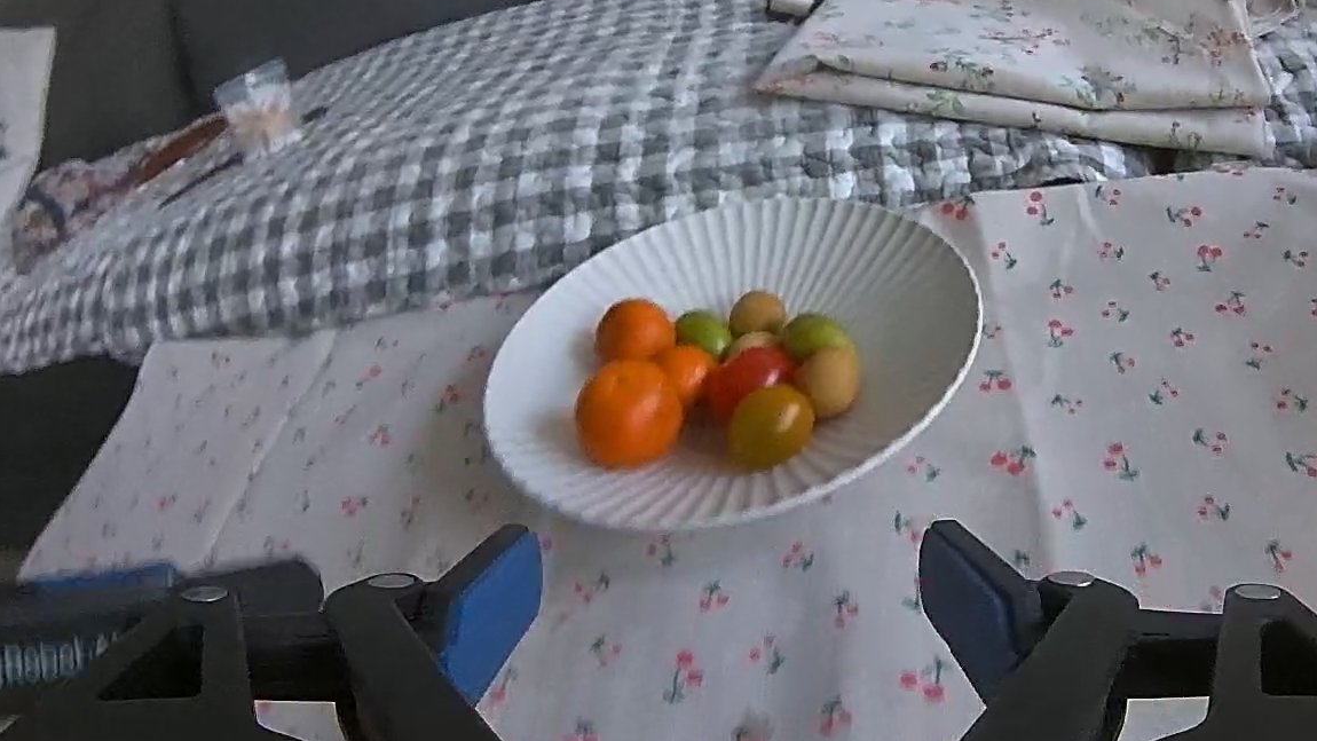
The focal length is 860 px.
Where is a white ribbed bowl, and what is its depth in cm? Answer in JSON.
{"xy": [915, 265], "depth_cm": 38.3}
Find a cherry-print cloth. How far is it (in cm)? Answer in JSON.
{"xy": [1247, 391], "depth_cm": 30.4}
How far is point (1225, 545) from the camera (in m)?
0.258
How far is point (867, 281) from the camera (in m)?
0.398
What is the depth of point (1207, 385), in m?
0.315
